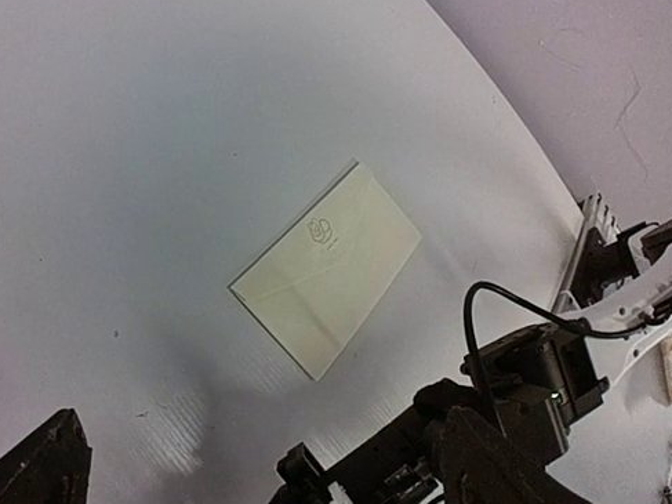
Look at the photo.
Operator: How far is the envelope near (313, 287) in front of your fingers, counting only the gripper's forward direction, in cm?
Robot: Approx. 28.1 centimeters
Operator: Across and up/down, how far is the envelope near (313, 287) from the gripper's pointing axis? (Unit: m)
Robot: 0.040 meters right, 0.163 meters down
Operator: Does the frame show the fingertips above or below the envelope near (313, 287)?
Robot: Below
